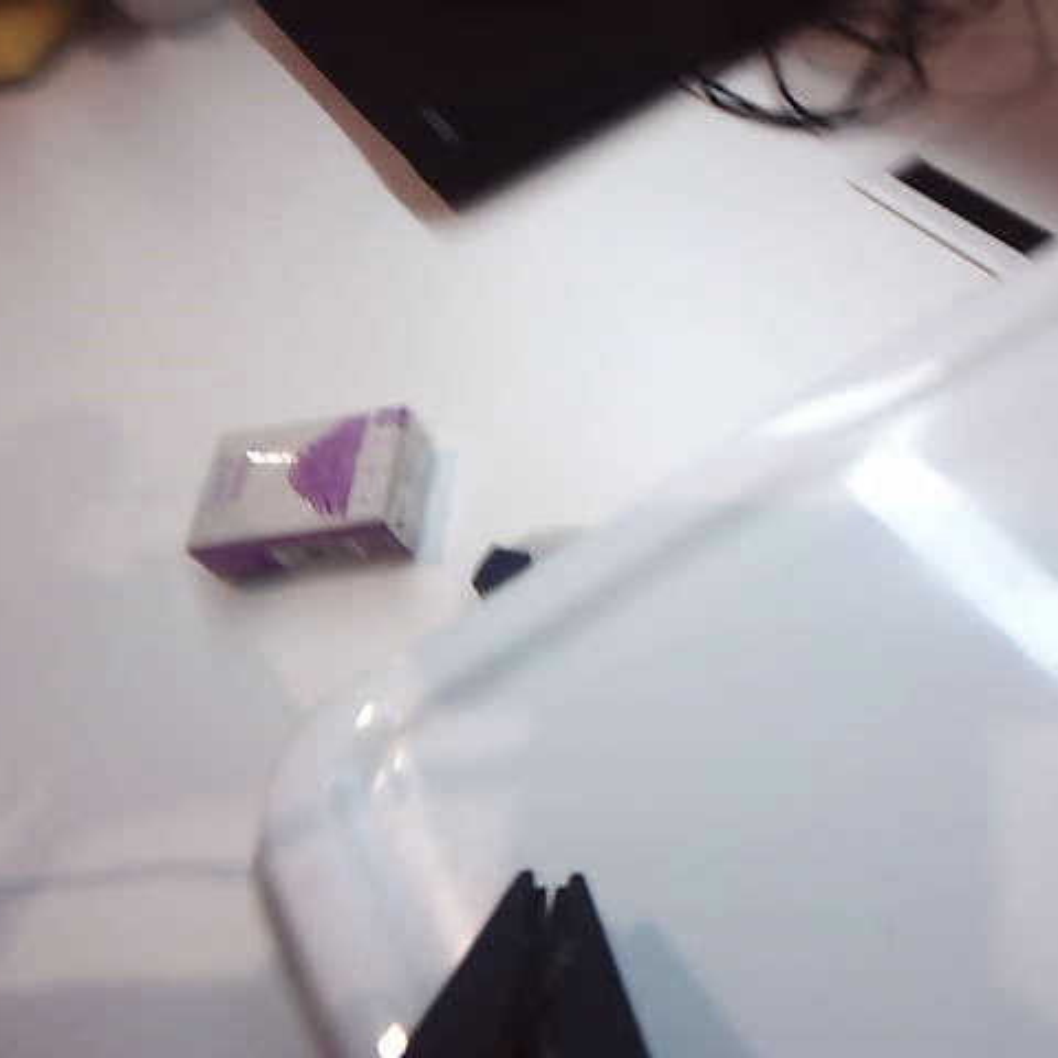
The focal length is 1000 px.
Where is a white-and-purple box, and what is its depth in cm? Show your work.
Pixel: (305, 494)
Edge pixels: (198, 511), (429, 476)
Size in pixels = √((429 - 198)² + (511 - 476)²) = 234 px
Real size ≈ 8.2 cm
Depth = focal length × real size / size in pixels = 1000 × 8.2 / 234 = 35.0 cm
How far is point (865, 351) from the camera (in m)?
0.377
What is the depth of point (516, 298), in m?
0.441
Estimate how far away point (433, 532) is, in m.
0.372
